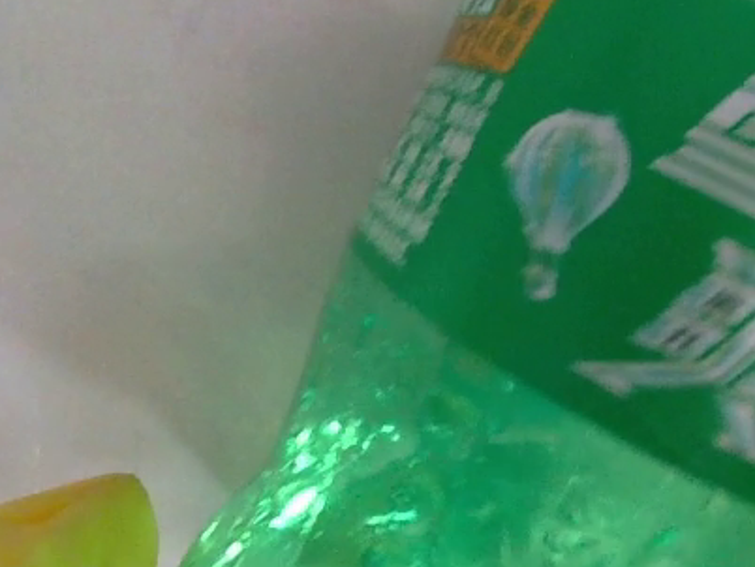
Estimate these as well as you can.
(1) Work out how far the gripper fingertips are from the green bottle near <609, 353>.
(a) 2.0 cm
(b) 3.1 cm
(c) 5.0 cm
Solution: c
